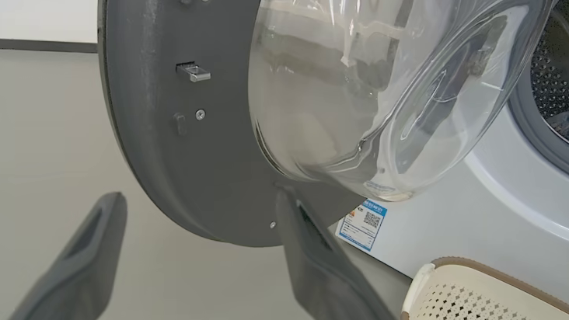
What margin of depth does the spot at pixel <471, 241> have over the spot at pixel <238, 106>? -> ~377 millimeters.
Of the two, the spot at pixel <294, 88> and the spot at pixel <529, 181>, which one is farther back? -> The spot at pixel <529, 181>.
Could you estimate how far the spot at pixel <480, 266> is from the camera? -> ~607 millimeters.
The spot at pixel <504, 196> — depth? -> ~585 millimeters.
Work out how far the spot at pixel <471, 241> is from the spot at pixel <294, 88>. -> ~483 millimeters.
